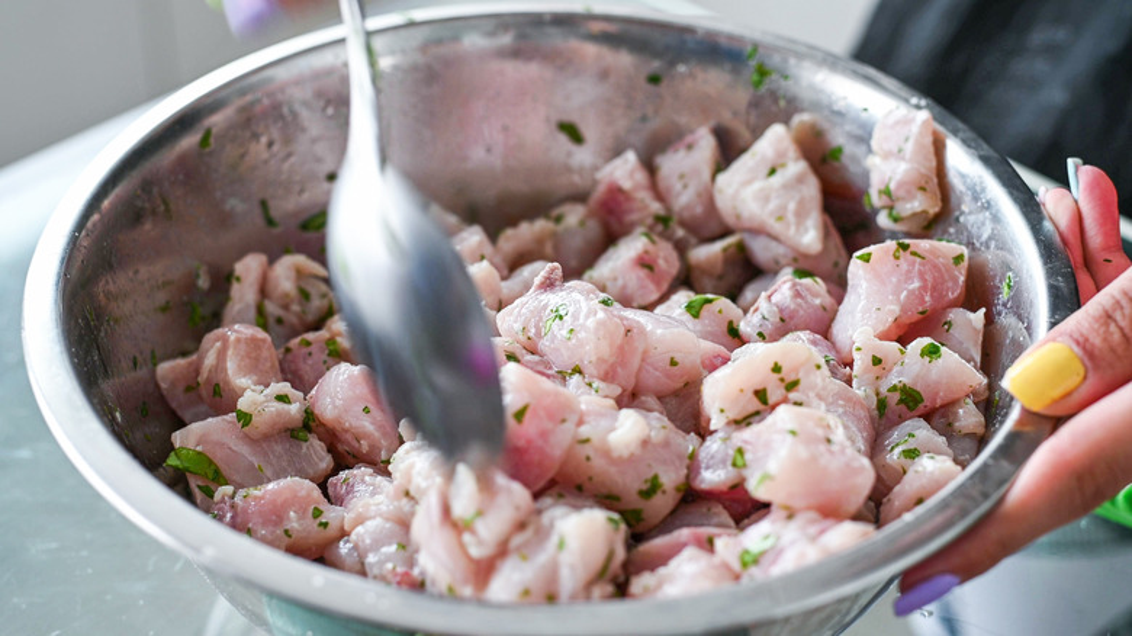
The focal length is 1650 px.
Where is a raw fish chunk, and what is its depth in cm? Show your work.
Location: (250, 456)
Edges: (174, 452), (333, 461)
Apparent size = sqrt((333 - 174)**2 + (461 - 452)**2) = 159 px
Real size ~ 3.8 cm
Depth = focal length * real size / apparent size = 1650 * 3.8 / 159 = 39.4 cm
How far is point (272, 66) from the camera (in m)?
0.45
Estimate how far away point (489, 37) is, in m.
0.47
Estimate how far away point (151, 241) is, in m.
0.42
